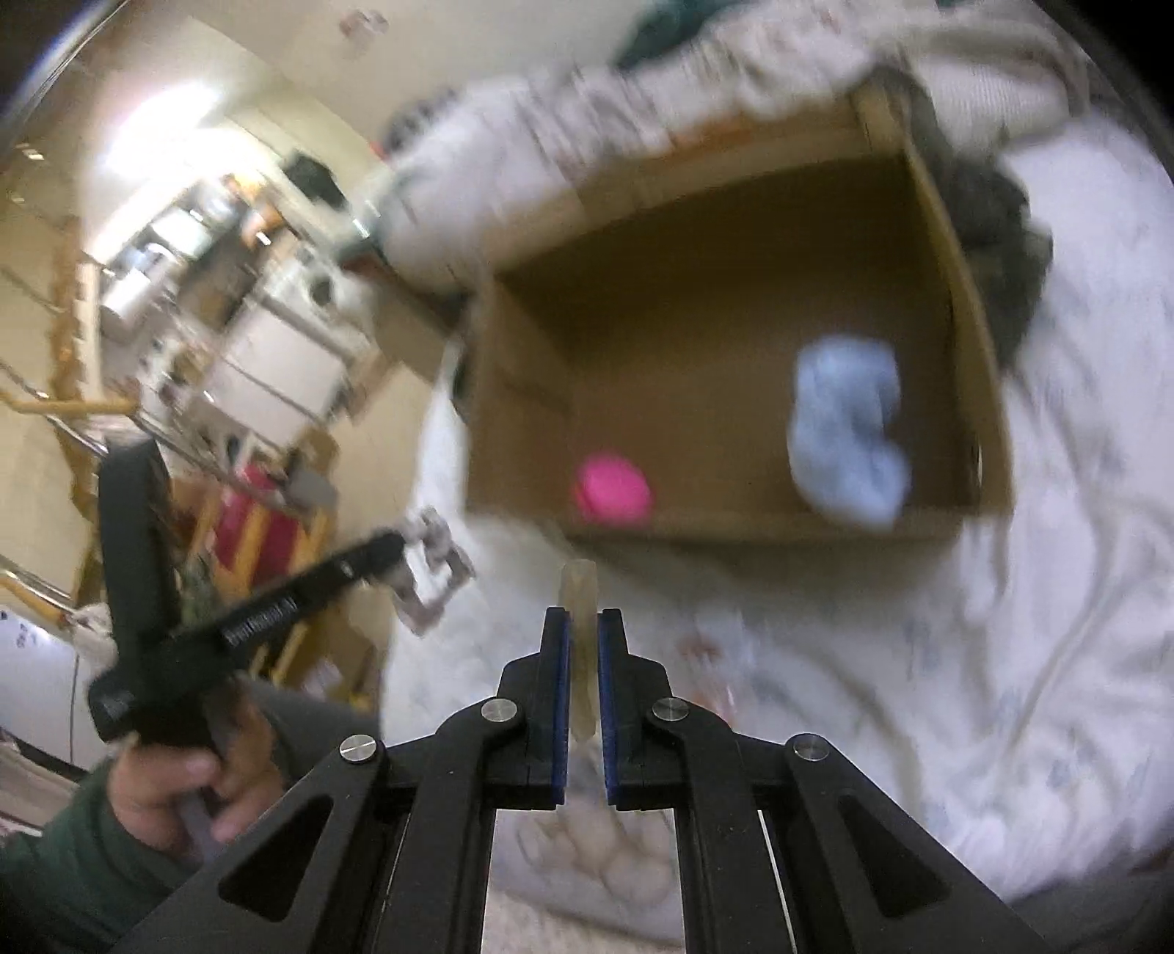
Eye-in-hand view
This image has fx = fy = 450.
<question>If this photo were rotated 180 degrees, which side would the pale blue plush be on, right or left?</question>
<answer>left</answer>
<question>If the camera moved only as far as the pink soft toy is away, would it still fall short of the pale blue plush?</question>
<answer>no</answer>
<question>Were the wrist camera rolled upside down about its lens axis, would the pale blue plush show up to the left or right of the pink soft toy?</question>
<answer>left</answer>
